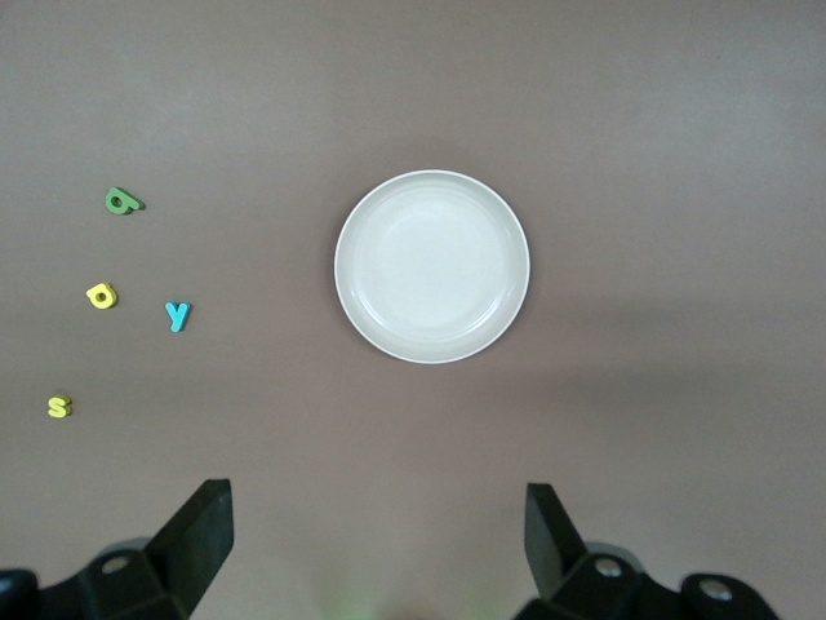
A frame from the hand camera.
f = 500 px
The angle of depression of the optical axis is 77 degrees.
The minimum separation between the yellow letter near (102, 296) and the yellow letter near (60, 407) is 0.117 m.
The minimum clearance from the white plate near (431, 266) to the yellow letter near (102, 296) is 0.241 m.
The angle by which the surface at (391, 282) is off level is 3 degrees.
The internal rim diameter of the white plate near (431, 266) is 0.188 m.
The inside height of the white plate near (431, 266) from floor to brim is 0.020 m.
